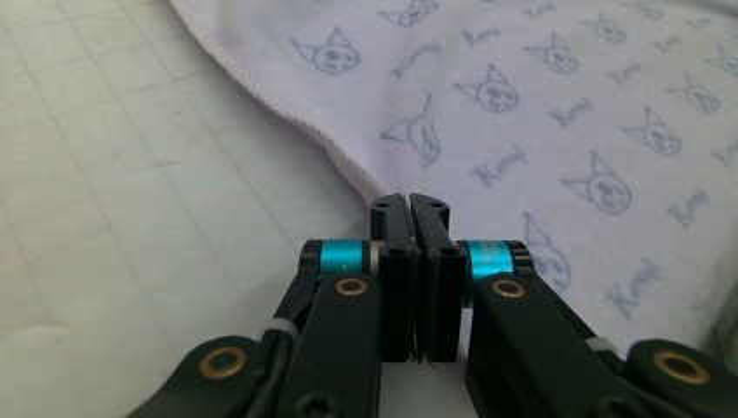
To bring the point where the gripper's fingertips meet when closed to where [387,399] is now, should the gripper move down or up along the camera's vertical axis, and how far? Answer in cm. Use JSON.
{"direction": "down", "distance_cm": 4.2}

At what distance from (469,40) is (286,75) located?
0.094 meters

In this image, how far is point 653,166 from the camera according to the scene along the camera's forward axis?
168 millimetres

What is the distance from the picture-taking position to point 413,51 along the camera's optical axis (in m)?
0.168

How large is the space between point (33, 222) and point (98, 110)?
0.143ft

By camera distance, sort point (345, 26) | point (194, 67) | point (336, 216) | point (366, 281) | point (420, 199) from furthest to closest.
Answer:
point (345, 26) → point (194, 67) → point (336, 216) → point (420, 199) → point (366, 281)

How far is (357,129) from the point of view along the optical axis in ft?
0.430

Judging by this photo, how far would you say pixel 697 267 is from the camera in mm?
133

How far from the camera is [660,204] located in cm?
15.5

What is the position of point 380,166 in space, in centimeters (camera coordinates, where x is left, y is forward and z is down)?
(-0.3, 12.0, -1.3)

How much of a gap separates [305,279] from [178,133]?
3.25 inches

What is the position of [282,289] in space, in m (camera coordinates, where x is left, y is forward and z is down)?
(0.025, 0.108, 0.023)

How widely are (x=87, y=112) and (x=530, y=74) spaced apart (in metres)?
0.183

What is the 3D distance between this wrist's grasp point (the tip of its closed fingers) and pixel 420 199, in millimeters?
17

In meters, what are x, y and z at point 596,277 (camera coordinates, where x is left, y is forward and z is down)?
(-0.071, 0.118, 0.022)

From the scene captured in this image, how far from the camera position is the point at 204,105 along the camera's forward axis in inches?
5.39

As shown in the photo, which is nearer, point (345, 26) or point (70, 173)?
point (70, 173)

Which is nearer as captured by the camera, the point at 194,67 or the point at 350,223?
the point at 350,223

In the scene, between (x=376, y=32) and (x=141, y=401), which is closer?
(x=141, y=401)

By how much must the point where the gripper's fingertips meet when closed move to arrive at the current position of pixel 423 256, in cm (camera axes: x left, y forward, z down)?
(-0.2, -3.1, 0.3)

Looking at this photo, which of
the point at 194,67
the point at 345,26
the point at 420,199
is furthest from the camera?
the point at 345,26

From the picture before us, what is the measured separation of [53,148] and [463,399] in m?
0.143

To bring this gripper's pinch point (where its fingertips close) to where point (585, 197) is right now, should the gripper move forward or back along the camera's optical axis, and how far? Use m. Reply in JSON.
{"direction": "forward", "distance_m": 0.030}

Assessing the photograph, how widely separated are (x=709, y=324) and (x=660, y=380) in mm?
91

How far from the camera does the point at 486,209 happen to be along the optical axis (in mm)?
124

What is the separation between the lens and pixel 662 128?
18.4 centimetres

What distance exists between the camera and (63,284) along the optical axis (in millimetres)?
97
